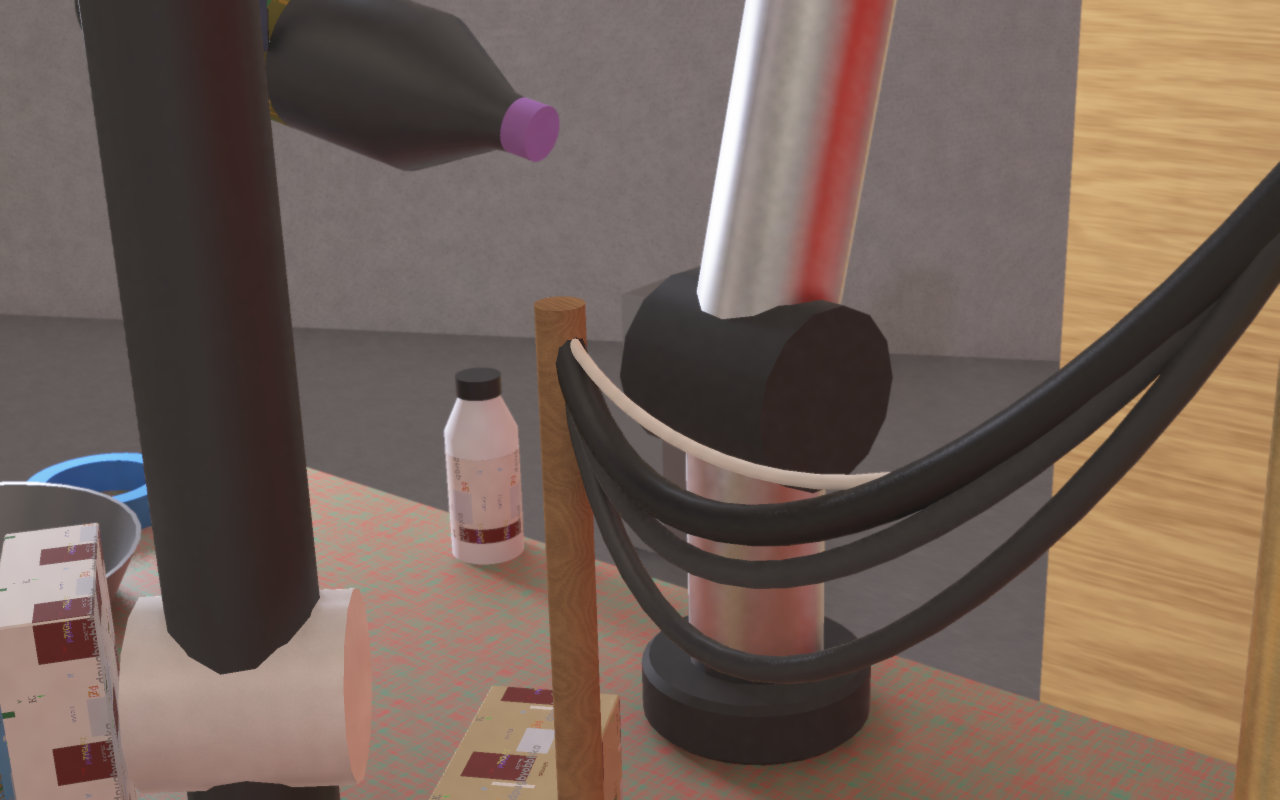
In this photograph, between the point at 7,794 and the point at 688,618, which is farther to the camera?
the point at 688,618

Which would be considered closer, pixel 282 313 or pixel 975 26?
pixel 282 313

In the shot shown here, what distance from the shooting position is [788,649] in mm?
893

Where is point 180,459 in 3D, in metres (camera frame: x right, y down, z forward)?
(-0.170, 0.022, 0.630)

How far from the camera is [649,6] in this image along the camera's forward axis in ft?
14.019

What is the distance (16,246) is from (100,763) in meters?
4.559

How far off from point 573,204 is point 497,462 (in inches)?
135.10

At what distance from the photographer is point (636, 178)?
174.41 inches

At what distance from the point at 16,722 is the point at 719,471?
359mm

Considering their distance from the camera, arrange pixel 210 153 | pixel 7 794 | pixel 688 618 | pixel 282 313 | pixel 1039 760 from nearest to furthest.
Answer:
1. pixel 210 153
2. pixel 282 313
3. pixel 7 794
4. pixel 1039 760
5. pixel 688 618

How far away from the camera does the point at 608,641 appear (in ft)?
3.350

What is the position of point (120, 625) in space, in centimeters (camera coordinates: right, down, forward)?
(-32.3, 14.0, 105.7)

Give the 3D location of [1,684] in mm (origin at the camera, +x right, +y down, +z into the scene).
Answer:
(-245, 109, 652)

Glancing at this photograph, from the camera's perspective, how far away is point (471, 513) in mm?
1117

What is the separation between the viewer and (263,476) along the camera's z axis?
2.096 ft

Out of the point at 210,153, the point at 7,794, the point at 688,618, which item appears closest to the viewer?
the point at 210,153

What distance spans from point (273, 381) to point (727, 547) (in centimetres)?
31.2

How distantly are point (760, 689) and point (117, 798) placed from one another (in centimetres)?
34.4

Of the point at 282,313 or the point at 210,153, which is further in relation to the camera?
the point at 282,313

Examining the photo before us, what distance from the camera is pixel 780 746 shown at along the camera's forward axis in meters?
0.879

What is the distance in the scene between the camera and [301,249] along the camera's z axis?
15.455 ft

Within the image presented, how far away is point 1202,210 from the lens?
6.655 ft

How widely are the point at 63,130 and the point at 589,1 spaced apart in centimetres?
156.9
